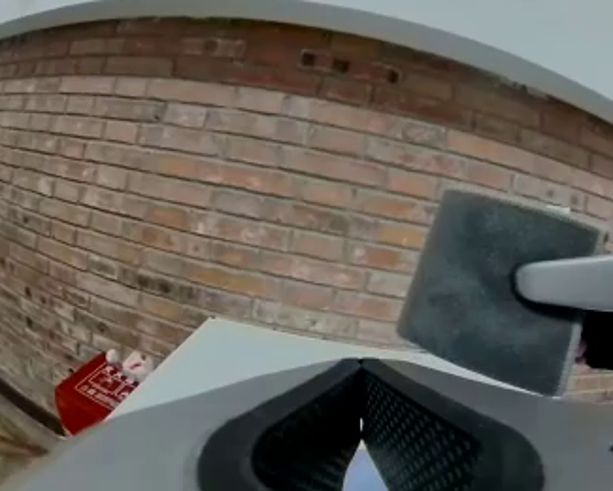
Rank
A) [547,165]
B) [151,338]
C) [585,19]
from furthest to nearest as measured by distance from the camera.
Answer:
[151,338]
[547,165]
[585,19]

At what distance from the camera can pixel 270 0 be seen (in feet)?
1.45

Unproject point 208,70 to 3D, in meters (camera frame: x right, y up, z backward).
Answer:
(-0.246, 0.406, -0.603)

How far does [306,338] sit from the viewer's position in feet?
2.17

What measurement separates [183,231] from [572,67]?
93.8 centimetres

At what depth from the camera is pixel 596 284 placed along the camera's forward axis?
0.10 metres

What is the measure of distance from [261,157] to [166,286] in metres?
0.39

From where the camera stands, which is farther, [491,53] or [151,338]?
[151,338]

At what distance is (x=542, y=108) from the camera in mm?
508

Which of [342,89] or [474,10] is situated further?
[342,89]

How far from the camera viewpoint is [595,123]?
0.49 metres

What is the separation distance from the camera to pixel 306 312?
2.172 ft

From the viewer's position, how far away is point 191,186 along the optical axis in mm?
651

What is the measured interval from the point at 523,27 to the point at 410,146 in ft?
1.14

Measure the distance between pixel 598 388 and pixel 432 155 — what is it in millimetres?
961

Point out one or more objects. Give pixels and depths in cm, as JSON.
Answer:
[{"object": "cloth", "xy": [493, 287], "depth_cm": 15.4}]

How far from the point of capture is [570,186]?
53.1 cm

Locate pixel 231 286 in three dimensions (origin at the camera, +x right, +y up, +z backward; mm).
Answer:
(-178, -96, -675)
